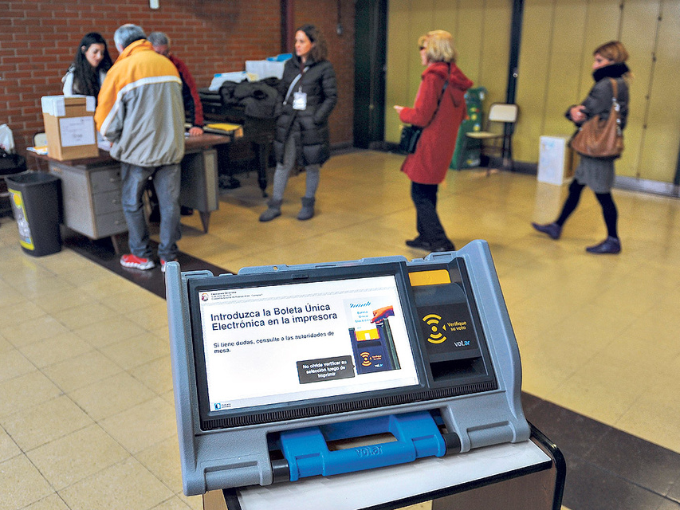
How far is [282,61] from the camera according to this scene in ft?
23.3

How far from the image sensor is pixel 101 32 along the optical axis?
6.06 meters

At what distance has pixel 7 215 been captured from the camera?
5.72m

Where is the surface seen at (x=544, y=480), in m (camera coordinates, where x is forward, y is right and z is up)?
(1.37, 0.44, -0.48)

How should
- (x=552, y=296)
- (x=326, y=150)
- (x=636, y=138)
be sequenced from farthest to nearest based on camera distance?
(x=636, y=138)
(x=326, y=150)
(x=552, y=296)

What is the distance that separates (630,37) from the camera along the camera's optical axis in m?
6.61

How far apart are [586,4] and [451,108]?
3496 millimetres

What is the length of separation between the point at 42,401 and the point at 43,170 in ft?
12.4

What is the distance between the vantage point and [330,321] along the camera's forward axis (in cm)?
139

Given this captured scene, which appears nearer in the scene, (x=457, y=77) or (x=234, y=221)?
(x=457, y=77)

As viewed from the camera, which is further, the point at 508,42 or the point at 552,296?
the point at 508,42

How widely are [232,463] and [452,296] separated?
0.60m

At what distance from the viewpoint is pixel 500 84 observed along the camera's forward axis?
7.81 metres

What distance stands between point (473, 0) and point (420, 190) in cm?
419

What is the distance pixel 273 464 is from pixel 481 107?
24.2 ft

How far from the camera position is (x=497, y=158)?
8.01m

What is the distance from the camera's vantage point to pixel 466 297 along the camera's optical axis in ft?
4.78

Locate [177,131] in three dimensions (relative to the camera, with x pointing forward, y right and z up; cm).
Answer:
(414, -106, 81)

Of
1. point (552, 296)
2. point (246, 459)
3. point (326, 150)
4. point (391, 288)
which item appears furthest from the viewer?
point (326, 150)

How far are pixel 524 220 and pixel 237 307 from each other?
487 centimetres

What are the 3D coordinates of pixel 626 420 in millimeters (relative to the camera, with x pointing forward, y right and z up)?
(2803, 1249, -720)

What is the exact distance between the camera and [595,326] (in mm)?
3711

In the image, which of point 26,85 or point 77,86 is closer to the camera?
point 77,86
